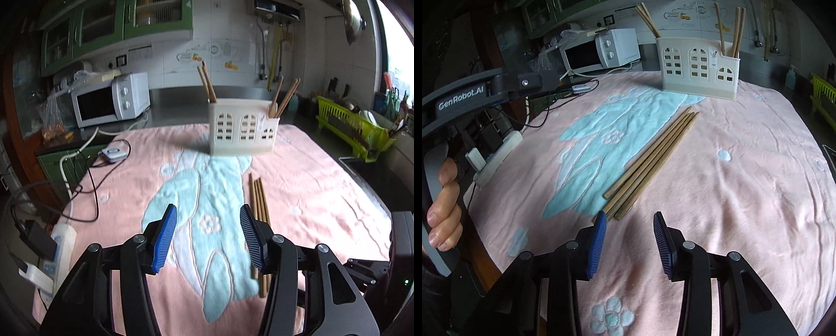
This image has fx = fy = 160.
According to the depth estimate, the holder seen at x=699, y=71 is two hundred seventy-five millimetres from the camera.
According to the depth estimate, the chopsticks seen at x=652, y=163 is one hundred ninety-six millimetres from the camera.
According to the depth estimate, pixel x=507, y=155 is three hundred six millimetres from the camera.
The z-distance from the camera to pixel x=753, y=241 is one hundred eight millimetres.
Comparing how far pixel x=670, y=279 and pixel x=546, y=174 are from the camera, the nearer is pixel x=670, y=279.
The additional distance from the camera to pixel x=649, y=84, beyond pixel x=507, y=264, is two hundred eighty-one millimetres.
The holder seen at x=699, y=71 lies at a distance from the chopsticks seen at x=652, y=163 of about two hundred sixty-nine millimetres.
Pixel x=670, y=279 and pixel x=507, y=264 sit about one hundred ninety-five millimetres from each other.
